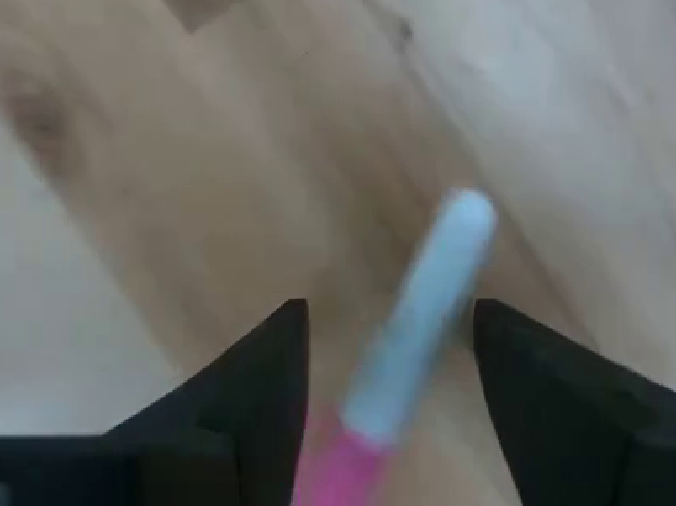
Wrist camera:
Question: Using the camera on my hand, how far up or down is the pink marker at column 409, row 337 from where I point, in mm?
Answer: down 4 millimeters

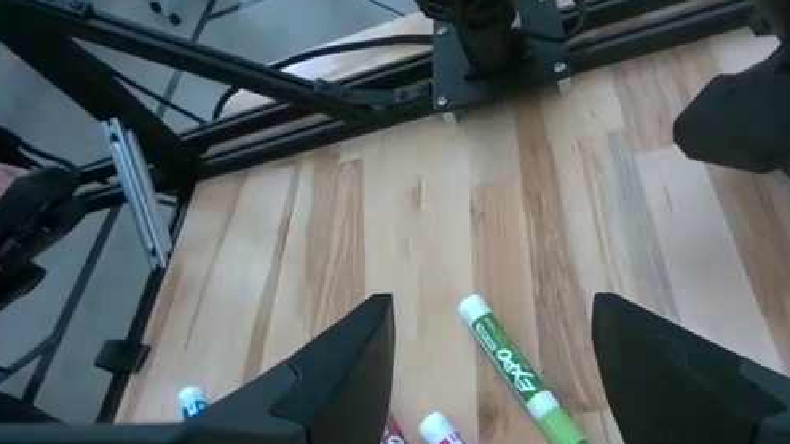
Question: Using the camera on my hand, how far up or down is the green marker from where I point, in mm?
Answer: down 144 millimeters

